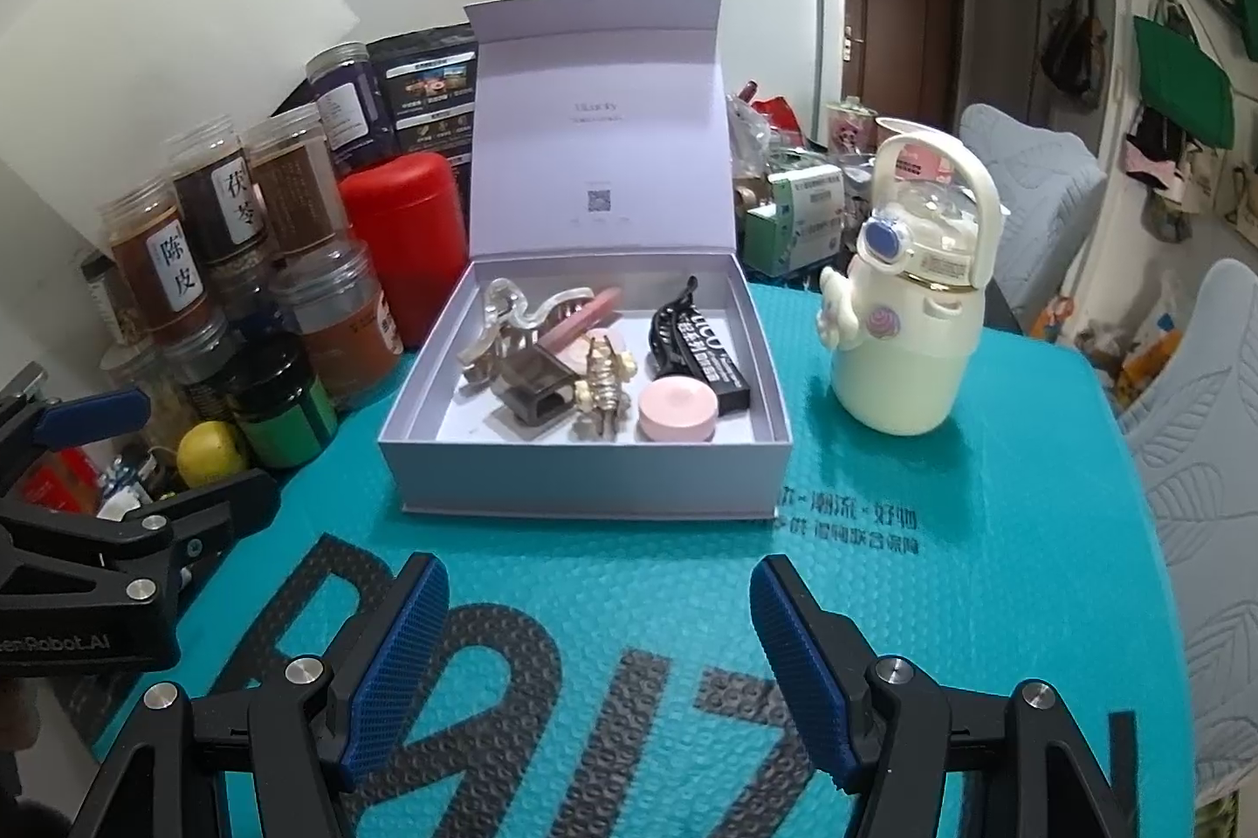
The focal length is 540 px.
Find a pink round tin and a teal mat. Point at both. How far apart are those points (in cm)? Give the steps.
Pink round tin: at (677, 409), depth ≈ 32.5 cm
Teal mat: at (654, 738), depth ≈ 20.3 cm
Offset across the image ≈ 14.6 cm
Depth offset = 32.5 - 20.3 = 12.2 cm
Straight-line distance = √(offset across the image² + depth offset²) = √(14.6² + 12.2²) = 19.0 cm
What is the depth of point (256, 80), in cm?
31.6
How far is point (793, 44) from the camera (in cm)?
81.3
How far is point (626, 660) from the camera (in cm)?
23.4
